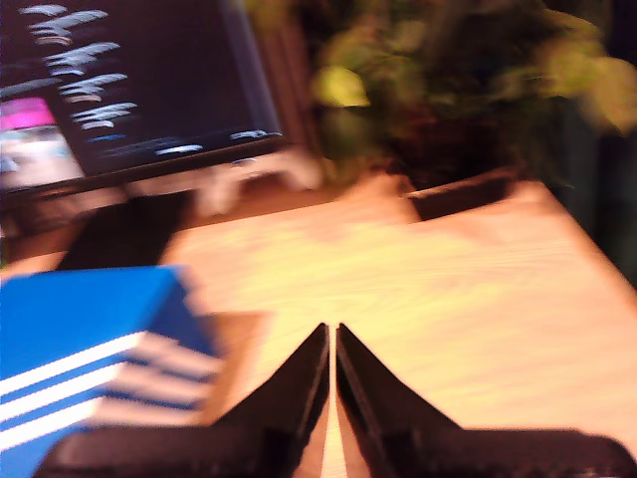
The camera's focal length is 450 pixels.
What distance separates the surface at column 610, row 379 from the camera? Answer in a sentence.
The camera is 32.9 cm from the surface at column 610, row 379.
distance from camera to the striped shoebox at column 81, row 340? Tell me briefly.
About 32.5 cm from the camera.
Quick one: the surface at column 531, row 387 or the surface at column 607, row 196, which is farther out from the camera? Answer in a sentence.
I think the surface at column 607, row 196.
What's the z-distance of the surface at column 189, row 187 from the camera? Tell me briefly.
70.6 cm from the camera.
